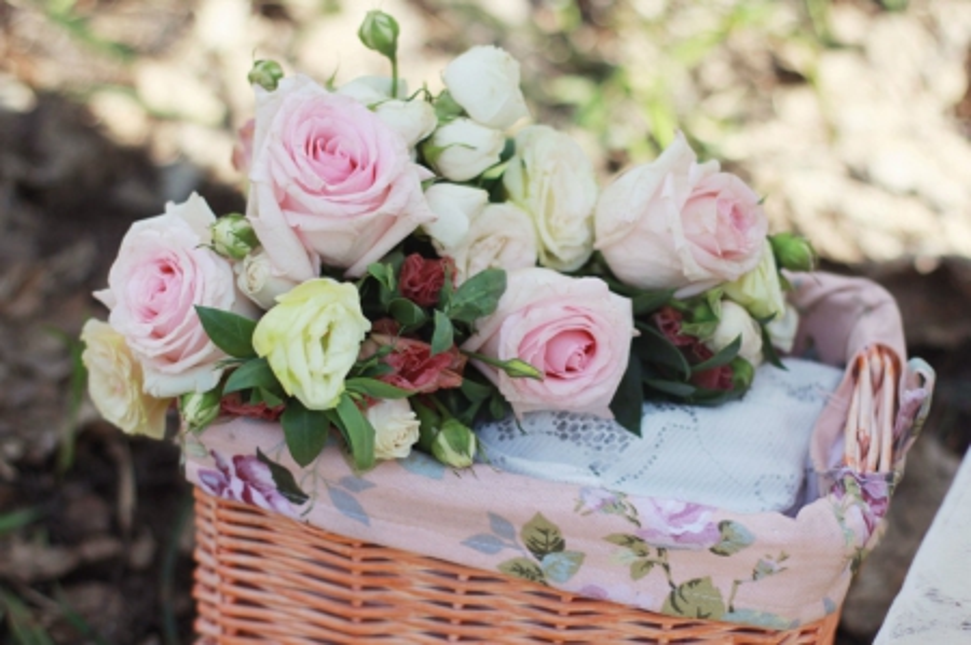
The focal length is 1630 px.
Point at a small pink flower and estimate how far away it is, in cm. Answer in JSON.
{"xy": [557, 341], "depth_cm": 74.7}
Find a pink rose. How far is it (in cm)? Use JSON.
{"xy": [329, 182], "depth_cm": 71.1}
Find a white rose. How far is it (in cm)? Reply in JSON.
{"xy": [555, 195], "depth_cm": 79.6}
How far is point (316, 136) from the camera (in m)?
0.72
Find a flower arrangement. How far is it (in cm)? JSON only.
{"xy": [432, 277], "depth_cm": 73.4}
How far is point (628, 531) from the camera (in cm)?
71.0
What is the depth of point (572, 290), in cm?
74.3
